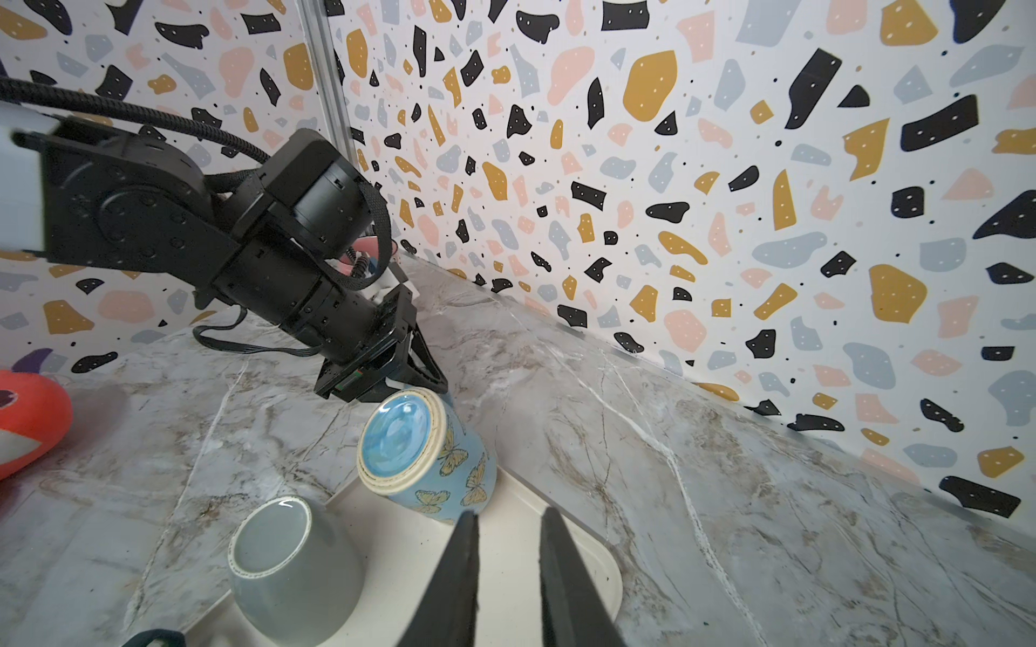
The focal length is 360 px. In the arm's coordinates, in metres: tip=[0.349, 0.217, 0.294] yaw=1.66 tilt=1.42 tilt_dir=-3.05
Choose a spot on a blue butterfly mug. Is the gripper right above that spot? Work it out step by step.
Blue butterfly mug: at (426, 463)
Spot straight below the gripper: below the picture
Offset right in the picture ≈ -0.058 m
Offset up in the picture ≈ 0.112 m
Picture right, in the arm's axes = (cos(yaw), sin(yaw)) = (cos(1.66), sin(1.66)) = (-0.089, 0.996)
Picture up, in the arm's axes = (-sin(yaw), cos(yaw)) = (-0.996, -0.089)
Move = offset right · picture right + offset up · picture up = -0.058 · (-0.089, 0.996) + 0.112 · (-0.996, -0.089) = (-0.106, -0.068) m
New position = tip + move = (0.349, 0.217) + (-0.106, -0.068) = (0.243, 0.149) m
Distance to move = √((-0.106)² + (-0.068)²) = 0.126 m
Lined up (within 0.02 m)? 0.126 ≥ 0.02, so no
